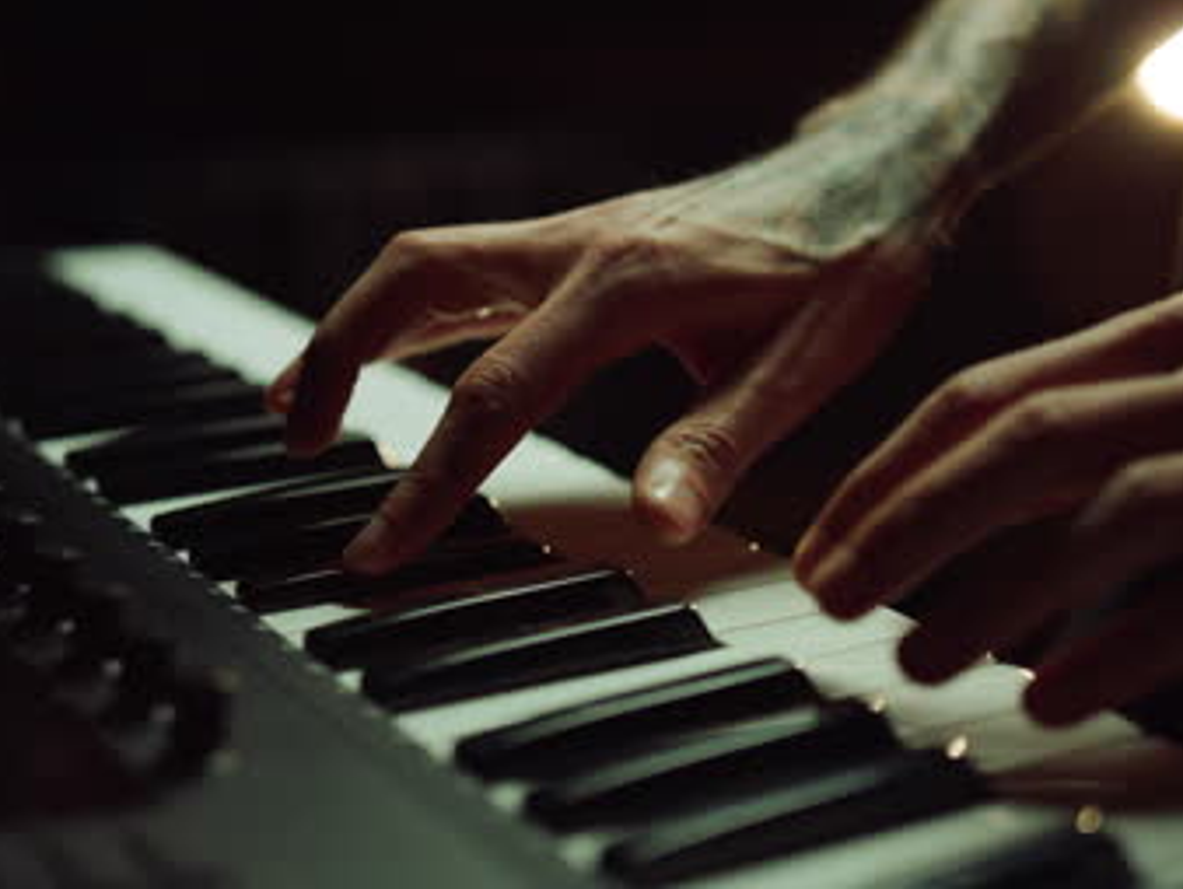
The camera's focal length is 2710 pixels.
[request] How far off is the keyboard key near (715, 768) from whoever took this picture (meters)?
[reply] 0.590 metres
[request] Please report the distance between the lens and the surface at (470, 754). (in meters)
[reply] 0.594 metres
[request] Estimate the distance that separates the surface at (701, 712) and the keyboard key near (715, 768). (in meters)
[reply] 0.026 metres
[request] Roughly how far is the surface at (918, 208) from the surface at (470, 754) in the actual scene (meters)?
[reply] 0.311 metres
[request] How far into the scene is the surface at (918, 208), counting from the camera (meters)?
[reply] 0.844 metres
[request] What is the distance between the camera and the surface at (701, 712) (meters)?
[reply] 0.615 metres
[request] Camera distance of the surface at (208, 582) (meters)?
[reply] 0.701 metres
